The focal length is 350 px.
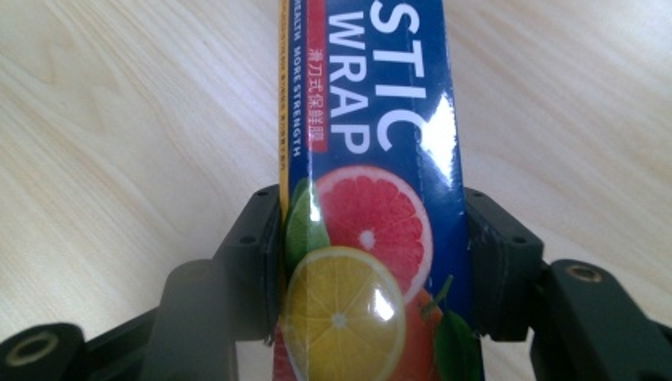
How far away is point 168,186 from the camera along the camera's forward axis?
174 millimetres

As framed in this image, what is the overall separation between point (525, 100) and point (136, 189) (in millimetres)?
200

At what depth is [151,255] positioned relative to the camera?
17.0cm

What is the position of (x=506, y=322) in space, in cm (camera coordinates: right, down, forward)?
(3.7, 2.9, 7.5)

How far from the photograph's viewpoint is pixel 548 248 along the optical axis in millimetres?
162

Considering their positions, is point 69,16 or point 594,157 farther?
point 69,16

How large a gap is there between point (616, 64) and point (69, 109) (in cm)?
28.1

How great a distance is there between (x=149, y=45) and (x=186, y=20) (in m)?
0.024

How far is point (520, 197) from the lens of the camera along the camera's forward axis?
16.6cm

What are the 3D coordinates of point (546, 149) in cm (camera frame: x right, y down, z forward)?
(10.2, -2.0, 16.8)

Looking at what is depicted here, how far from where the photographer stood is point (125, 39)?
0.610ft

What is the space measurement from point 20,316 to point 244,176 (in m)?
0.129

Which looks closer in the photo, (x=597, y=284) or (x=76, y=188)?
(x=597, y=284)

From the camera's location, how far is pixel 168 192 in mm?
173

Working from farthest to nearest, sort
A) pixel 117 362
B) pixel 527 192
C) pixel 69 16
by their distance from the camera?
pixel 69 16
pixel 527 192
pixel 117 362

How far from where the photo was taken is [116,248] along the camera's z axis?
171 millimetres

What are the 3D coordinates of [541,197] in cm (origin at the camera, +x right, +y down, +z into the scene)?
(9.8, 0.3, 16.5)

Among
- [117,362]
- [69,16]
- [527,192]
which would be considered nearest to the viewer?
[117,362]

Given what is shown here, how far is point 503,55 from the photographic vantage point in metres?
0.175

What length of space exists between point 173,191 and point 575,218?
0.195 meters

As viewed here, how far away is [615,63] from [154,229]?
243mm

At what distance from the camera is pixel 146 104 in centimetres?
18.0

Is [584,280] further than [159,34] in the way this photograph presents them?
No
